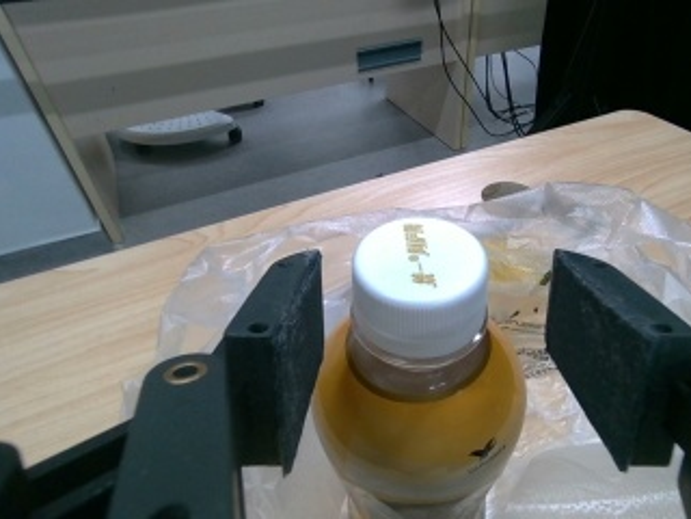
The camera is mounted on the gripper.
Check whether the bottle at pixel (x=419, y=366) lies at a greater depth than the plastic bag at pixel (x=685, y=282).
No.
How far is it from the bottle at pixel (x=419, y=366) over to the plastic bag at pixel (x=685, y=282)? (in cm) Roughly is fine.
~21 centimeters.
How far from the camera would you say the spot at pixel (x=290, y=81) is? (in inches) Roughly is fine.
~53 inches.
